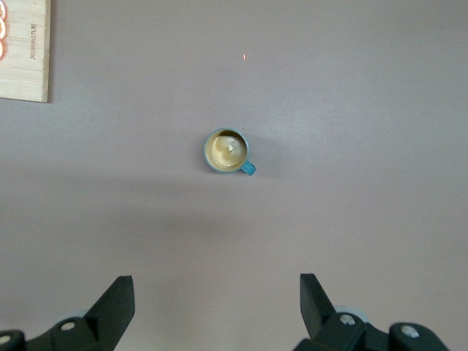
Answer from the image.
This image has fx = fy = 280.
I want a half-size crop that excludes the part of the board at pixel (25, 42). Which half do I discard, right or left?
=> left
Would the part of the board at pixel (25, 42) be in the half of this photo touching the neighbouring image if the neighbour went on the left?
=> yes
